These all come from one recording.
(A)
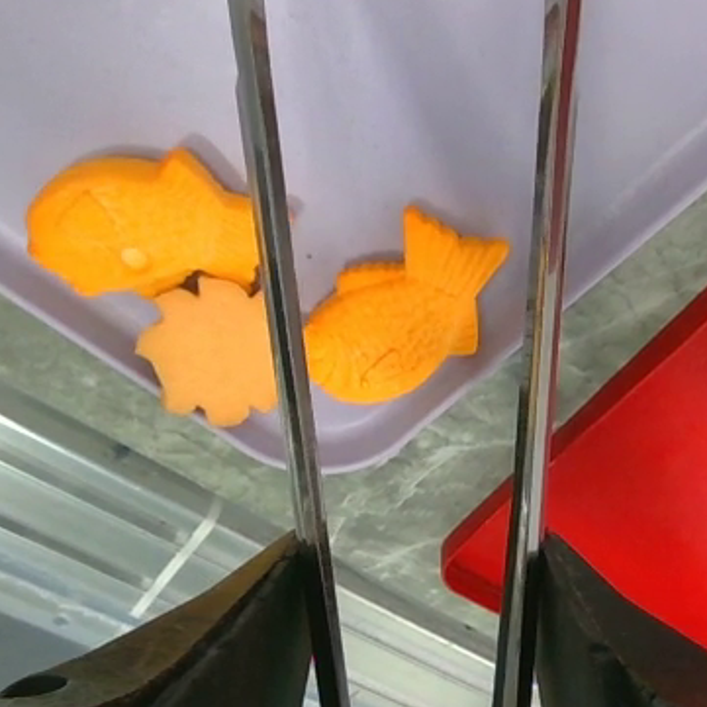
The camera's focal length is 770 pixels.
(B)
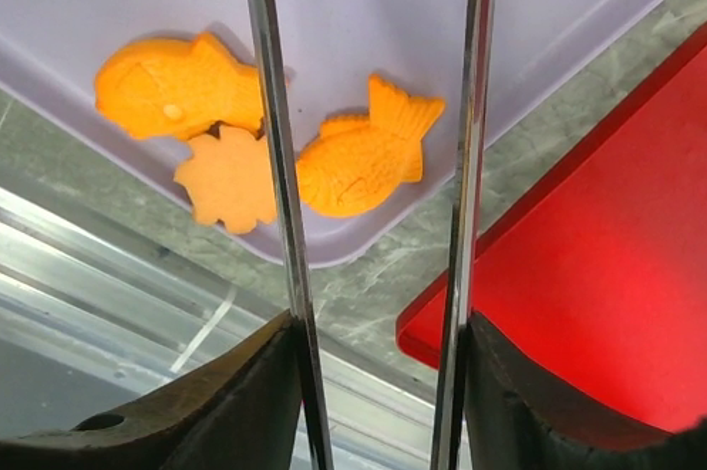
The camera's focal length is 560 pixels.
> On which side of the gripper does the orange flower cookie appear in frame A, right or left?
left
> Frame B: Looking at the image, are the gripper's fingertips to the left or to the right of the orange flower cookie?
right
